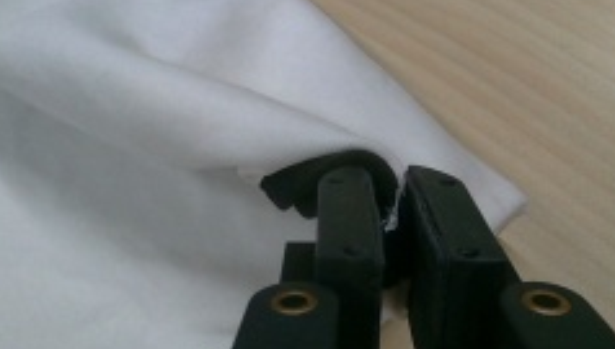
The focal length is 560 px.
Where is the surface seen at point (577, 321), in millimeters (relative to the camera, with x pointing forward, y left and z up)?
(67, -33, -18)

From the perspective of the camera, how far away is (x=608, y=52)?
0.205 meters

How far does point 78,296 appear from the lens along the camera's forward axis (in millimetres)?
178

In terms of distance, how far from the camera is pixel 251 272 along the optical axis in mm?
169

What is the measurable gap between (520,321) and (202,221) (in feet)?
0.410

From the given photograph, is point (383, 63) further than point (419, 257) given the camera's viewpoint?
Yes

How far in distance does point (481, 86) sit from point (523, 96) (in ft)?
0.050

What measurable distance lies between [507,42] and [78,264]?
0.568 feet

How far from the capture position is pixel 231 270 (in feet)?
0.563

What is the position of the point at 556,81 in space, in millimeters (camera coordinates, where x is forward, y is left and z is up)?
(201, -91, 34)

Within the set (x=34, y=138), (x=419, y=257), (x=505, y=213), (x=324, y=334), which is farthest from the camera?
(x=34, y=138)

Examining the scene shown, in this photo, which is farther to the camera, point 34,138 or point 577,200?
point 34,138

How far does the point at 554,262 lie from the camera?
16.7 centimetres

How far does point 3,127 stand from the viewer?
0.701 ft

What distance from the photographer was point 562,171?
183 mm

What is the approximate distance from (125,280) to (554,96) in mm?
159

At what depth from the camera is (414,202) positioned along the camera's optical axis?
94mm
